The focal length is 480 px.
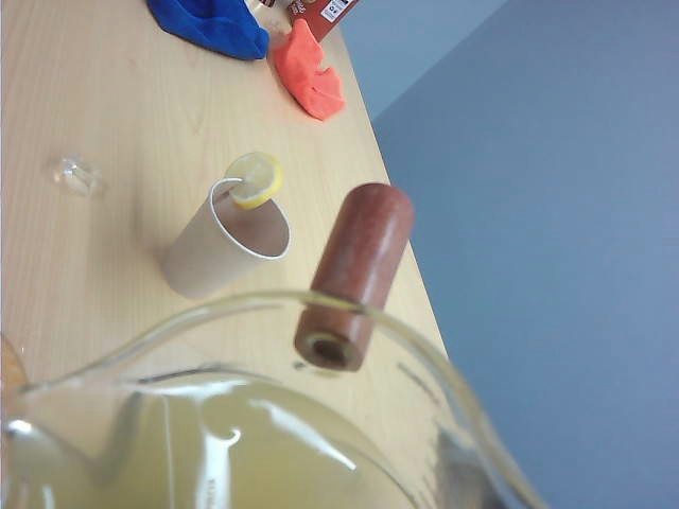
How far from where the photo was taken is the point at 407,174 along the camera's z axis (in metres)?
2.343

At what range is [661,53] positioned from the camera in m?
1.634

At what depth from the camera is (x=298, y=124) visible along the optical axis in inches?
28.10

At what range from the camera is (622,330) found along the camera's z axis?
147.0 cm

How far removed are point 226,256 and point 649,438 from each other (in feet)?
4.729

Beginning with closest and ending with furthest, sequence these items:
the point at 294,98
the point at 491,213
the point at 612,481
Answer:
the point at 294,98 → the point at 612,481 → the point at 491,213

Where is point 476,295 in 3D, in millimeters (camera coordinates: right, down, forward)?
(504, 163, 1856)

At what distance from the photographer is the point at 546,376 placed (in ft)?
5.189

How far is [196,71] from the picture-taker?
596 millimetres

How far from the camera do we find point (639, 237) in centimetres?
151.7

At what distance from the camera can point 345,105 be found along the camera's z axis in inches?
34.51

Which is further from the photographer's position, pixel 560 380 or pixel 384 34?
pixel 384 34

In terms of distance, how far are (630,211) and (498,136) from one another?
640 mm

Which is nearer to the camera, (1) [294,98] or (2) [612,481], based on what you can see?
(1) [294,98]

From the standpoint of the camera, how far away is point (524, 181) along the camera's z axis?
1.853 meters

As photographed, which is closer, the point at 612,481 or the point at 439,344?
the point at 439,344

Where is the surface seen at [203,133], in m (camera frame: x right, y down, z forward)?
(-0.160, -0.135, 0.543)

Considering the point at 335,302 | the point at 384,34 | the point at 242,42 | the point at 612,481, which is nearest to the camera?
the point at 335,302

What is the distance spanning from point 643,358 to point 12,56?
1.596m

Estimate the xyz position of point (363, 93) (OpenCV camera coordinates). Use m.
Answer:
(0.091, -0.822, 2.494)

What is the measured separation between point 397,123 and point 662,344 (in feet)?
5.212

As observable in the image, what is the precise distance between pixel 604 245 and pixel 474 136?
2.511ft

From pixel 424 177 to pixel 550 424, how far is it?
1179 millimetres
